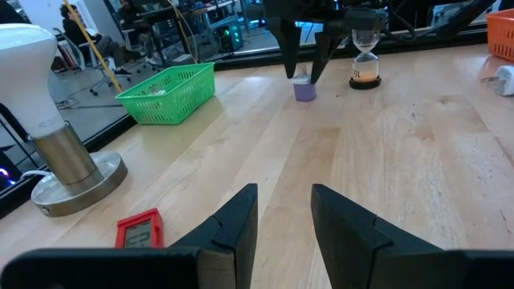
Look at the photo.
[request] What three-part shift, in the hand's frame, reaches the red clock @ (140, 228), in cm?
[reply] 11.0 centimetres left / 8.2 centimetres down / 8.3 centimetres forward
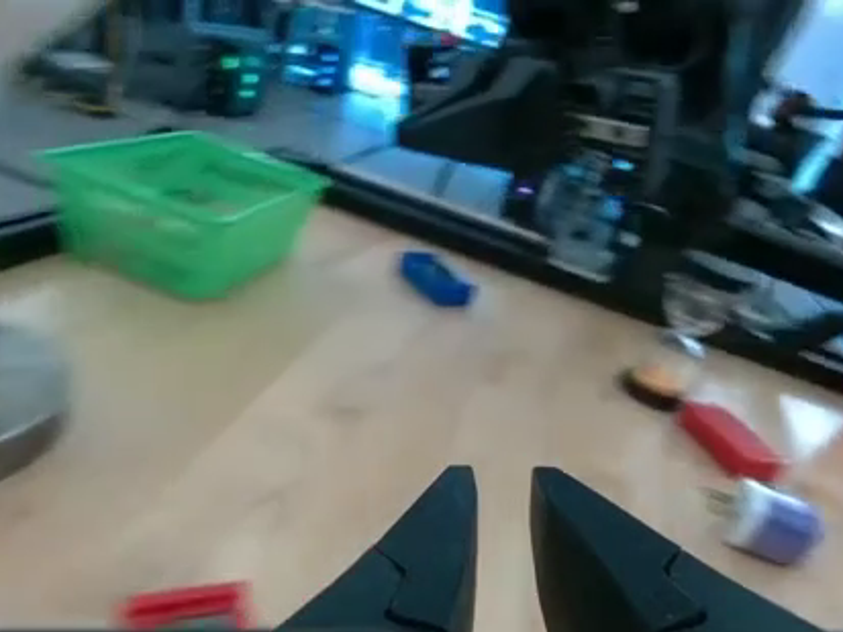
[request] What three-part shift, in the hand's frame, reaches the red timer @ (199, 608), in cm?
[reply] 8.0 centimetres left / 7.3 centimetres down / 5.9 centimetres forward
